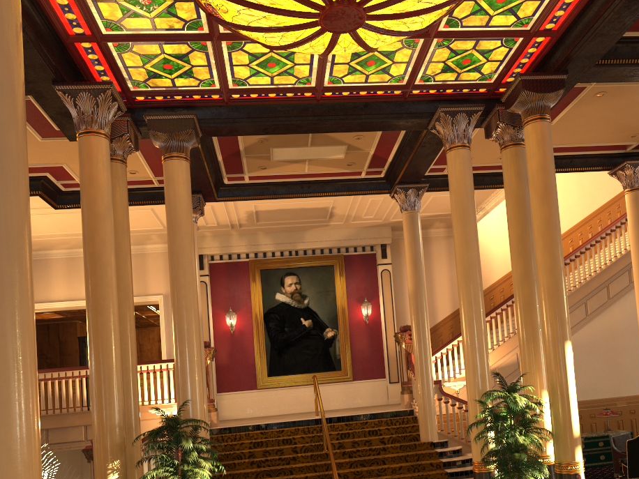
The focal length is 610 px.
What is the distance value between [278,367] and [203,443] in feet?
26.8

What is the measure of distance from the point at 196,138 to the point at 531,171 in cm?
450

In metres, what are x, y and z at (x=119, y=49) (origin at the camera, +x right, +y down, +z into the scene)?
(-2.29, -2.11, 7.61)

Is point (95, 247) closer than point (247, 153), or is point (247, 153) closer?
point (95, 247)

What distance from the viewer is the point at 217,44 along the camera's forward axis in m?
7.53

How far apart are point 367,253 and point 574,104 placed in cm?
786

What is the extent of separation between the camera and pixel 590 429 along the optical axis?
491 inches

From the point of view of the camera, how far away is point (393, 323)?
1622 cm

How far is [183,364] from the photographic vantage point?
787cm

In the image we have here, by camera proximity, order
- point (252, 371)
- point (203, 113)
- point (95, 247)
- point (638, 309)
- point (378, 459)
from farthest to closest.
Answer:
1. point (252, 371)
2. point (638, 309)
3. point (378, 459)
4. point (203, 113)
5. point (95, 247)

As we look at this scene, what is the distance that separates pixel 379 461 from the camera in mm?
10388

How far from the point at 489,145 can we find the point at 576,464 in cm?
610

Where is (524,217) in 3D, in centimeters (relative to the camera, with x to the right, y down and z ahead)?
(292, -32, 866)

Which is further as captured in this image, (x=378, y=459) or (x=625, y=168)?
(x=625, y=168)

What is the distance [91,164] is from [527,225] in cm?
575

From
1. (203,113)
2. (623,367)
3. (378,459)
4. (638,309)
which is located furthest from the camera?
(623,367)

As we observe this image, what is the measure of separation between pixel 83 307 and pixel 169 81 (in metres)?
9.98

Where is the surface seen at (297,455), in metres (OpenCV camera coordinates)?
(-0.37, 3.92, 10.63)

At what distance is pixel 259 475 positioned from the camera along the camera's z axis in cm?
1021

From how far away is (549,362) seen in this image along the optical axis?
7450 mm

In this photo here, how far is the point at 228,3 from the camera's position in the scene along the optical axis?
6320 millimetres

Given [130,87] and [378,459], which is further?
[378,459]

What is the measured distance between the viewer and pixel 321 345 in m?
16.1
